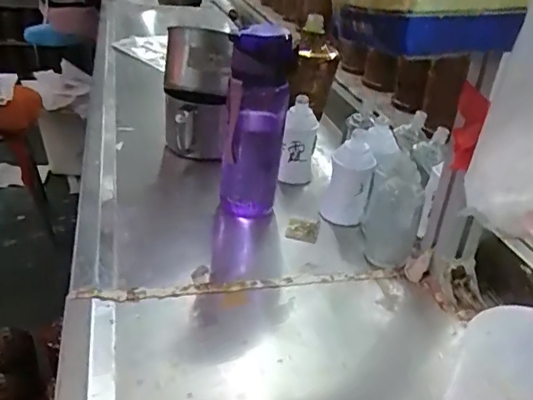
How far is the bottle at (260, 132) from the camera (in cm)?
61.7
